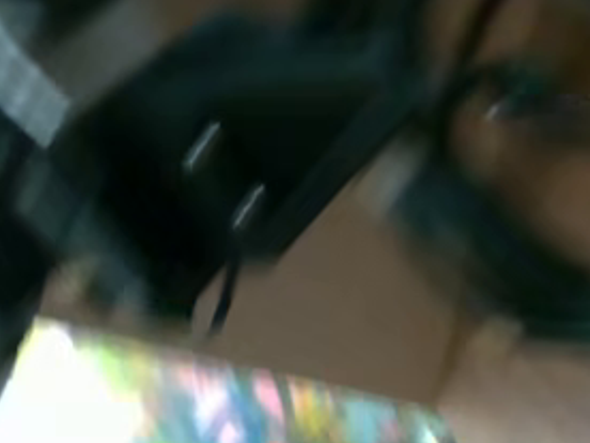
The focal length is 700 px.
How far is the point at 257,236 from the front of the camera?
20.1cm

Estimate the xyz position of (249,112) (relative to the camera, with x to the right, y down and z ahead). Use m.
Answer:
(-0.012, -0.028, 0.181)

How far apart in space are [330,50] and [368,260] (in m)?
0.760

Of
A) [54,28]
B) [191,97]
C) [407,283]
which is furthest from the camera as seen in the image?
[407,283]

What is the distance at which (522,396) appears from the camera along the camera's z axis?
613 mm

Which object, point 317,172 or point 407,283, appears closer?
point 317,172

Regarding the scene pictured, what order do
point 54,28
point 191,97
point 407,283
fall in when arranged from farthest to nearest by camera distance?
1. point 407,283
2. point 54,28
3. point 191,97

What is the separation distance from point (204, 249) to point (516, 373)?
51.2 centimetres

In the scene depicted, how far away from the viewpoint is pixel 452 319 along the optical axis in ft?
2.958

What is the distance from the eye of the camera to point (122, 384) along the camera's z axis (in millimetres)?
2309

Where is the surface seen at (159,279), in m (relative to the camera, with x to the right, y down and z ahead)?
(-0.040, 0.018, 0.209)

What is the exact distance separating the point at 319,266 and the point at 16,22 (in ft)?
2.424

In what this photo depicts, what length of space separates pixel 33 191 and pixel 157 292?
0.045 m

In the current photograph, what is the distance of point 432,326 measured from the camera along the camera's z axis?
0.939m

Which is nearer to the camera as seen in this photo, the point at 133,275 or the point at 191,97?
the point at 191,97

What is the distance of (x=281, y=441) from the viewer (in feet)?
7.955

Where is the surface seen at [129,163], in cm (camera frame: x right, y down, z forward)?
(-4.6, -1.6, 20.0)

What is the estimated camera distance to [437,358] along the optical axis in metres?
0.928

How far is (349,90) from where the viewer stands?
0.171m

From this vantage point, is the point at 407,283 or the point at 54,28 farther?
the point at 407,283

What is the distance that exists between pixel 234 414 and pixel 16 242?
2.217 meters

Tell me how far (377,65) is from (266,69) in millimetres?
28

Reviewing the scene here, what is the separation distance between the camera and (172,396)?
2341 millimetres
